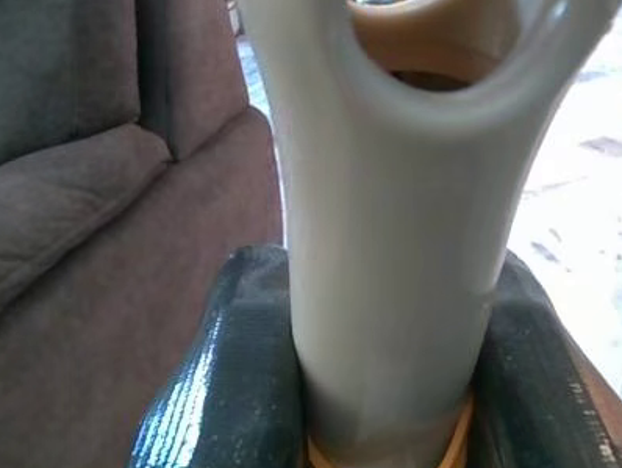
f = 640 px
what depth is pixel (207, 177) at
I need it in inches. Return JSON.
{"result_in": 35.6}

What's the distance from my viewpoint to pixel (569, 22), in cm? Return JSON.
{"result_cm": 7.6}

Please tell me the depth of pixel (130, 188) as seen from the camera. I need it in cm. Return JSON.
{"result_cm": 80.6}

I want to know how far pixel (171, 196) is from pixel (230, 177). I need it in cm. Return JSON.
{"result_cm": 11.5}

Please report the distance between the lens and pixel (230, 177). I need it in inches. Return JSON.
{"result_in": 37.2}

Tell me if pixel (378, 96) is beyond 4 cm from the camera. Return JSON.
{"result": true}

